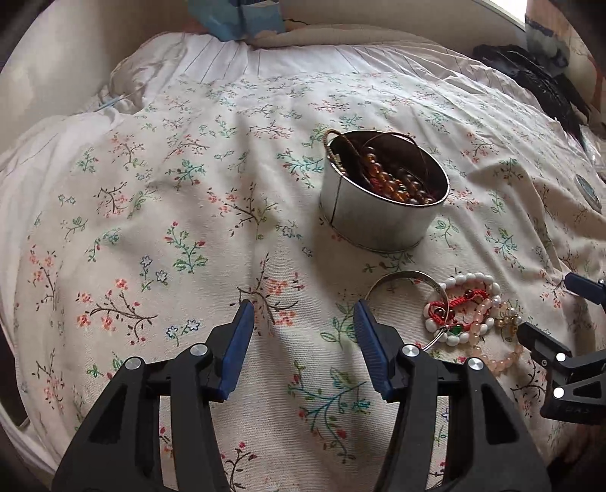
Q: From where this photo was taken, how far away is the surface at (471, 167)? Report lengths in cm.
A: 21.1 centimeters
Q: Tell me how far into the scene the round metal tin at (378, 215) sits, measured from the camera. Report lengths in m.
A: 0.141 meters
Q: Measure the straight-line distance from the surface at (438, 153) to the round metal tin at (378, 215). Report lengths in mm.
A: 171 millimeters
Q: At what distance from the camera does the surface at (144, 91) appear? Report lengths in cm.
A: 34.2 centimeters
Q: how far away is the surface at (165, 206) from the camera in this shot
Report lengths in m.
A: 0.189 meters
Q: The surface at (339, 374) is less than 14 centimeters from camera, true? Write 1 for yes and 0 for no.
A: 1
